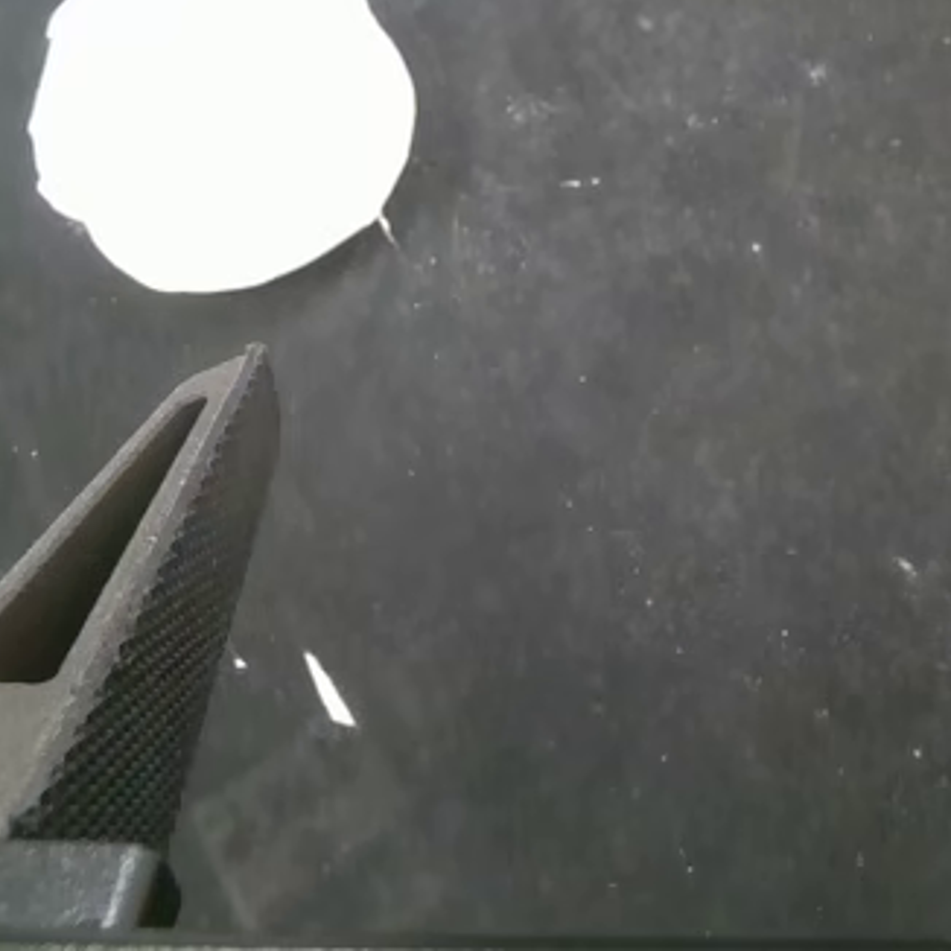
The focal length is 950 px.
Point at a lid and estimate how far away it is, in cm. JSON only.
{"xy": [217, 103], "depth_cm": 28.8}
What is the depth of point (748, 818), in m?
0.206
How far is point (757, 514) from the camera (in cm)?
22.7
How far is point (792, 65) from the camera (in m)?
0.267
